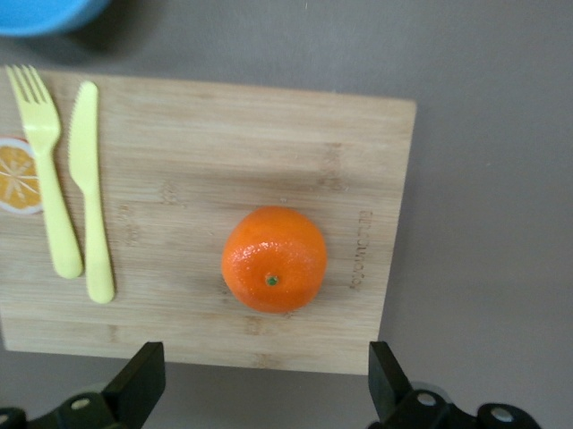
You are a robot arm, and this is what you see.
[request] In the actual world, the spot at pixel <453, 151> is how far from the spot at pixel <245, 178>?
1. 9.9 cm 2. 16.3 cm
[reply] 2
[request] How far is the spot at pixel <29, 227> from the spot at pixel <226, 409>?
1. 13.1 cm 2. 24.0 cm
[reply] 2
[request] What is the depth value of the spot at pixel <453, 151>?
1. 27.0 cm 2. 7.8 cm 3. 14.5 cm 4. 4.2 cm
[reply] 1
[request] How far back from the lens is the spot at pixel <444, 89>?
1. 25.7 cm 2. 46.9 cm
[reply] 1
